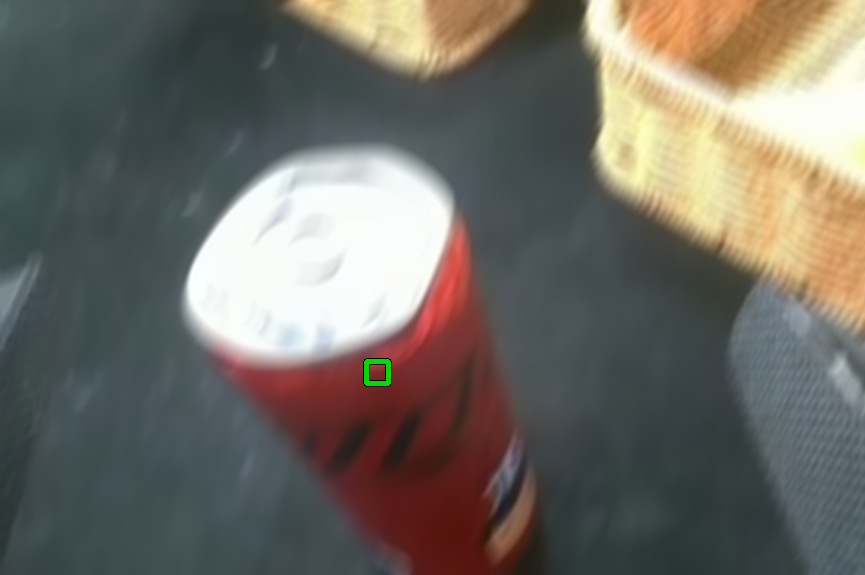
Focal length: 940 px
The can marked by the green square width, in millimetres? 53 millimetres
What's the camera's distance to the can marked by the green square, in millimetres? 187 millimetres
